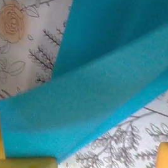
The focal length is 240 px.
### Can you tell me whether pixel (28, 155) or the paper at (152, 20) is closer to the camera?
The paper at (152, 20).

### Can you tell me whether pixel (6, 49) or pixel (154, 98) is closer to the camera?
Pixel (154, 98).

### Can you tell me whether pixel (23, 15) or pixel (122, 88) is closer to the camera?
Pixel (122, 88).

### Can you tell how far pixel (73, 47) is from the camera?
5.0 in.

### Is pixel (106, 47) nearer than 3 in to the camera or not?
No.

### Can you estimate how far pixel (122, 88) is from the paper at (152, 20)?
1.2 in.

